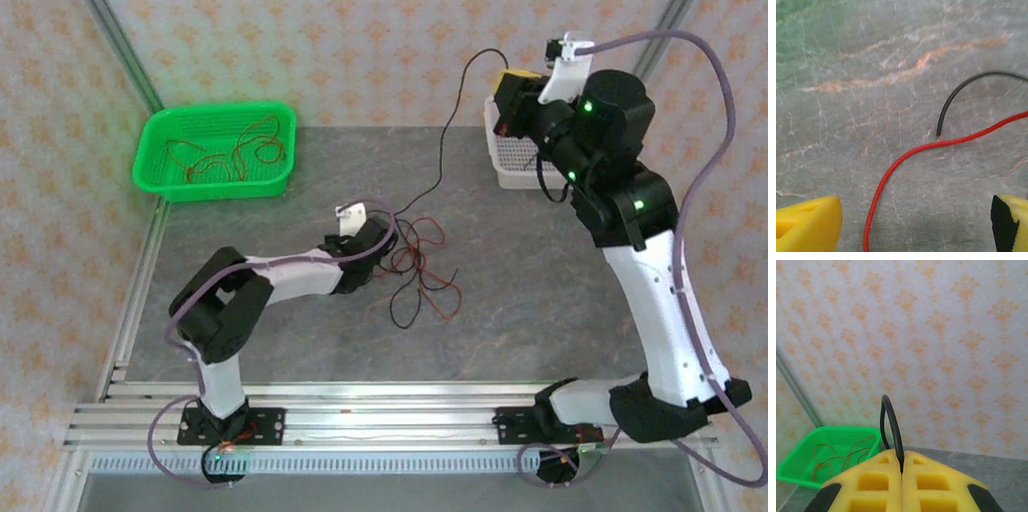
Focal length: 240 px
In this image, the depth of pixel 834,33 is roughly 21 cm.
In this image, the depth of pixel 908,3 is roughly 22 cm.
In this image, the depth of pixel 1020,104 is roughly 17 cm.
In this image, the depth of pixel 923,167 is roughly 16 cm.
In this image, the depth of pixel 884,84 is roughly 19 cm.
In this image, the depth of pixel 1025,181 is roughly 15 cm.
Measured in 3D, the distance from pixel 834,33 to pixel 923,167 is 14 cm.
